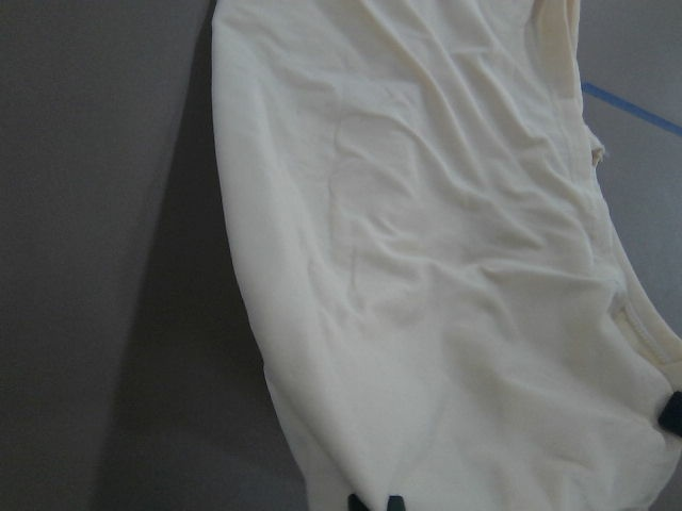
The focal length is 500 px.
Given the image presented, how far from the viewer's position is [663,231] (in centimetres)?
43.5

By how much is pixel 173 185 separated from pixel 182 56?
6.8 centimetres

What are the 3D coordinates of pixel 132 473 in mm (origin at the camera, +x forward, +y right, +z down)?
(214, -90, 93)

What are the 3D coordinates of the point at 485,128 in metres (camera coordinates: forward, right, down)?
(0.349, 0.101, -0.092)

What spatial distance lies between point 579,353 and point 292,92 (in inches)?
10.51

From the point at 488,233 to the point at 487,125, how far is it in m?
0.080

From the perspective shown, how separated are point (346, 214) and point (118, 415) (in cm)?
15.6

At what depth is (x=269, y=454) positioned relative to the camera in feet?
0.795

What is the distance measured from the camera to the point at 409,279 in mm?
298

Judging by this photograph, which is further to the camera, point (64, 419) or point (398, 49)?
point (398, 49)

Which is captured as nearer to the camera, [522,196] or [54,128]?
[54,128]

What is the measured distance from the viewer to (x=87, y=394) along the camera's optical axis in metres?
0.210

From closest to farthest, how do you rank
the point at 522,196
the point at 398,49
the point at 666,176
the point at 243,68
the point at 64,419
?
the point at 64,419 → the point at 243,68 → the point at 398,49 → the point at 522,196 → the point at 666,176

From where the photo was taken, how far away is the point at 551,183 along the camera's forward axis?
14.30 inches

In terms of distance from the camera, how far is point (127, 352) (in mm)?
219

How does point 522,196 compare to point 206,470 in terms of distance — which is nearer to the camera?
point 206,470

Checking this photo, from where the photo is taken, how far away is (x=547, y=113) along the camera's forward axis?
0.381 metres

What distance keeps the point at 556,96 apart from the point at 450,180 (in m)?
0.139

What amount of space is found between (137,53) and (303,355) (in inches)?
6.84

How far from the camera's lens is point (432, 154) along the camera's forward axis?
32.5cm

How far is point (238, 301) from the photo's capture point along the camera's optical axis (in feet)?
0.805

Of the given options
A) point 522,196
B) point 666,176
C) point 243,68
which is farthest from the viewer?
point 666,176

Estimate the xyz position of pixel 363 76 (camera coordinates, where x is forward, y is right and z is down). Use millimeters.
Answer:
(314, 14, -115)
